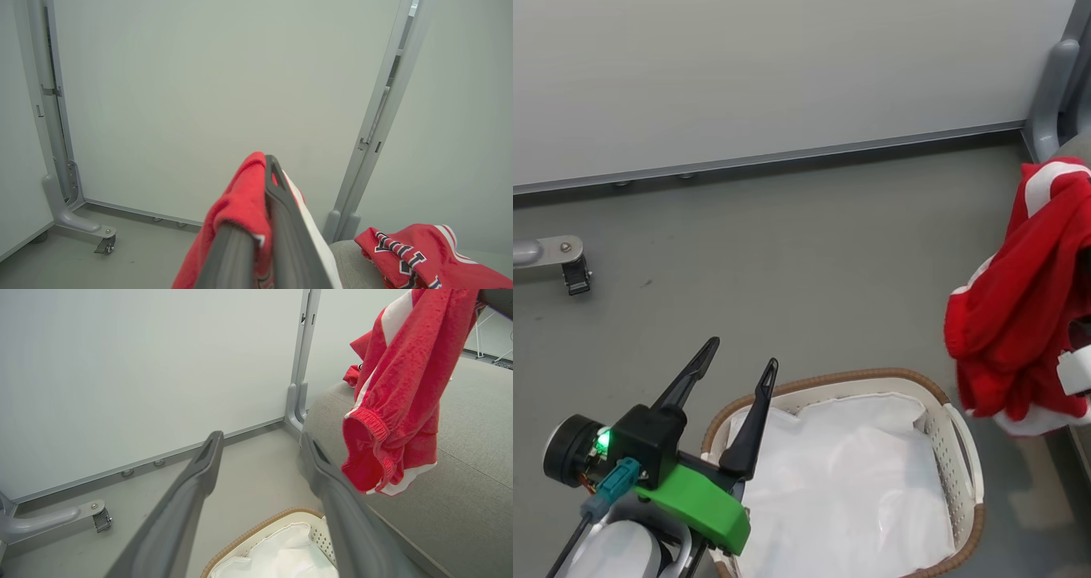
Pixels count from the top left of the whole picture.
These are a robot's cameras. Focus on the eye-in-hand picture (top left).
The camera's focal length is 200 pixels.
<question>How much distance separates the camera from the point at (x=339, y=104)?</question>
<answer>Looks like 523 mm.</answer>
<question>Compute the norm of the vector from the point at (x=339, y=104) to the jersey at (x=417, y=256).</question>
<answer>approx 376 mm</answer>
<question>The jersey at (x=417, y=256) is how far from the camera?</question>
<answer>Somewhere near 245 mm.</answer>
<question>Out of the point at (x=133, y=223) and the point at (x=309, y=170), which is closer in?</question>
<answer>The point at (x=309, y=170), it seems.</answer>
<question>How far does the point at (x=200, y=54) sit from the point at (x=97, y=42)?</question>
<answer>My estimate is 285 mm.</answer>
